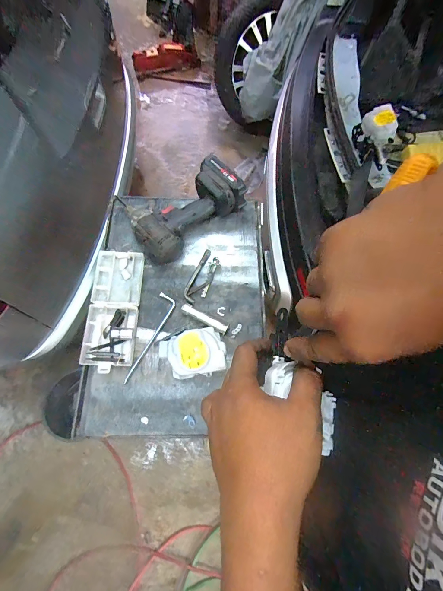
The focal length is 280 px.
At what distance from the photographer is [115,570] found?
105.4cm

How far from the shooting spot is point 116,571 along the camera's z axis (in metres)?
1.052

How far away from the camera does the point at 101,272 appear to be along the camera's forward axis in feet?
1.801

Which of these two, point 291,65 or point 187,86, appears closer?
point 291,65

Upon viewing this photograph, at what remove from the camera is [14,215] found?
3.308ft

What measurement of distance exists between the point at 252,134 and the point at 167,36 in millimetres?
1011

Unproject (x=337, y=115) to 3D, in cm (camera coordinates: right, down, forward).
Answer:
(40.5, -62.4, 99.0)

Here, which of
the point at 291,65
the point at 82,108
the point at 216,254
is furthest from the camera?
the point at 291,65

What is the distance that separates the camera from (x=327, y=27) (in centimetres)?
114.1

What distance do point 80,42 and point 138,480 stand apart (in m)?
1.607

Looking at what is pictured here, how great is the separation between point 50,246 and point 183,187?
2.756 ft

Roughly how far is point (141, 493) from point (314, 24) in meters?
2.018

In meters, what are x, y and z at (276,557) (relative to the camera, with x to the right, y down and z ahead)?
(0.031, 0.149, 0.162)

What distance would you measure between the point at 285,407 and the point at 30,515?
1.453 meters

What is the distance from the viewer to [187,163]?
1.669m

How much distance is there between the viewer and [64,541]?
110.4 centimetres

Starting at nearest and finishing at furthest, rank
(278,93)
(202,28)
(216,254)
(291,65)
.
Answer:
(216,254)
(291,65)
(278,93)
(202,28)

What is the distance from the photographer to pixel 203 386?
0.494 m

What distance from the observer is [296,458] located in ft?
0.619

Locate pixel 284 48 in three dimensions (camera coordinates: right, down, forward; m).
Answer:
(0.311, -1.222, 1.410)

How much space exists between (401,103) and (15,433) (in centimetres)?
213.3

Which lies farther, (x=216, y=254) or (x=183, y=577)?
(x=183, y=577)

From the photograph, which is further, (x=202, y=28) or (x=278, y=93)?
(x=202, y=28)
